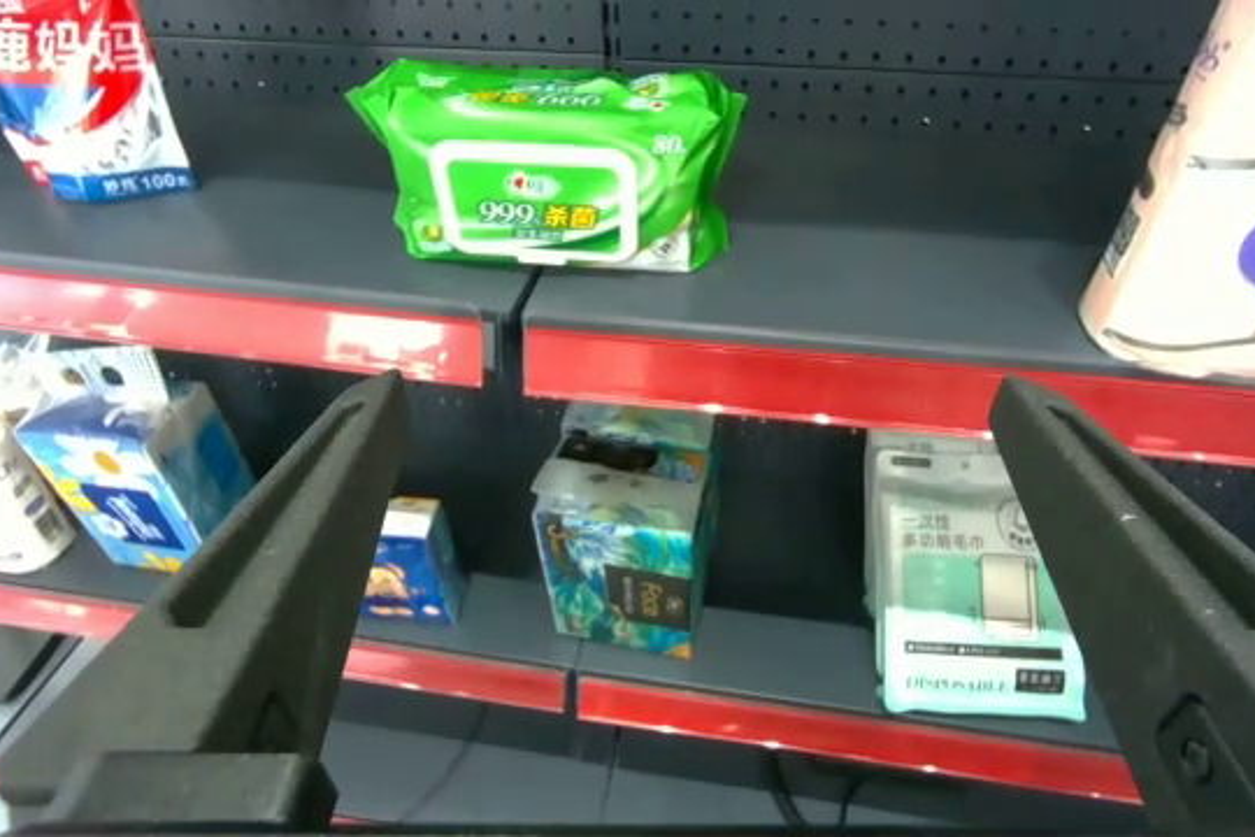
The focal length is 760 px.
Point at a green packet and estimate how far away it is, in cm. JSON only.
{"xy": [558, 161], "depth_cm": 41.1}
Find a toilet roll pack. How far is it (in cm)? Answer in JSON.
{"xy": [1239, 289], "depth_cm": 36.1}
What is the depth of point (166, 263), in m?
0.463
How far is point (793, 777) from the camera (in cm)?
93.1
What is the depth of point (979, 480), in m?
0.716
